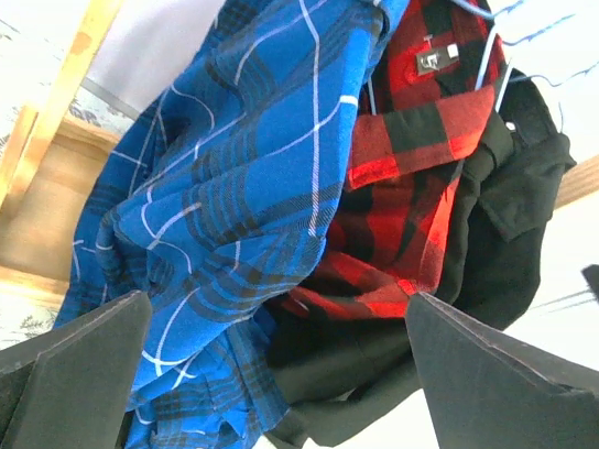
What's the range from the camera to the spot at (149, 157) in centimeters? Leave out the unit.

51.9

Between the spot at (291, 151) and the spot at (564, 156), what's closest to the camera?

spot at (291, 151)

Let me know the depth of the spot at (199, 269). I need it in centimeters. Leave out the unit.

26.7

Range to the spot at (232, 373) in centimeters? Leave out the unit.

42.0

Is the spot at (319, 2) less than 60 centimetres out from the lens? (Y/N)

Y.

